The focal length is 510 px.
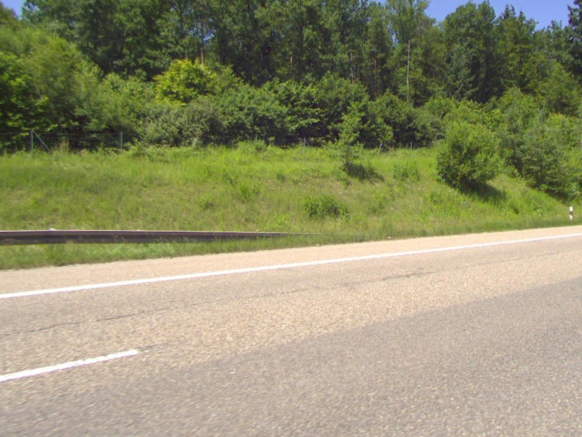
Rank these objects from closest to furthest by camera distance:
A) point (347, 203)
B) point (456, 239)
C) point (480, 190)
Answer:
point (456, 239) < point (347, 203) < point (480, 190)

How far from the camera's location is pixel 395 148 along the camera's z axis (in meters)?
38.3

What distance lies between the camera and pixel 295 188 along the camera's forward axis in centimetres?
2183

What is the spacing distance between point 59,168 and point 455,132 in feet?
70.1

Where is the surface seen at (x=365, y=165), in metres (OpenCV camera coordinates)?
(3.90, -2.64, 26.06)

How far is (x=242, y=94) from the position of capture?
3127 cm

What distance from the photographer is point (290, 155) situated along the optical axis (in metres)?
27.0

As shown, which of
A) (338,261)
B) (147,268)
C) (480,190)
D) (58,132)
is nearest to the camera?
(147,268)

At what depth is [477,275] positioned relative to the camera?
927cm

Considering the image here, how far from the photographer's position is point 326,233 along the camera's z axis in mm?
15977

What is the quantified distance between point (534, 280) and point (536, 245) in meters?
6.75

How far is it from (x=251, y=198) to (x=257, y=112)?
12.4 metres

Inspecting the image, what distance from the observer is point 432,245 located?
14891mm

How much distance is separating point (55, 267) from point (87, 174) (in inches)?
288

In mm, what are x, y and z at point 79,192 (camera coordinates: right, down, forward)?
(-6679, -805, 16435)

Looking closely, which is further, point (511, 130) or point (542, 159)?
point (511, 130)

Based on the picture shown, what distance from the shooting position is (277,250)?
13753 millimetres

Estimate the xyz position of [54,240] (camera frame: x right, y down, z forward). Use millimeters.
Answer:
(-5182, 461, 11502)

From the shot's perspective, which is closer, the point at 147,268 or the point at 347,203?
the point at 147,268

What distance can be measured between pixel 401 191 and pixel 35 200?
1675 cm

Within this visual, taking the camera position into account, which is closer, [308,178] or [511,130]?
[308,178]

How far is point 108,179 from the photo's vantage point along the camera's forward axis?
17.7 meters

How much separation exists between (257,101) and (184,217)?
15.7m
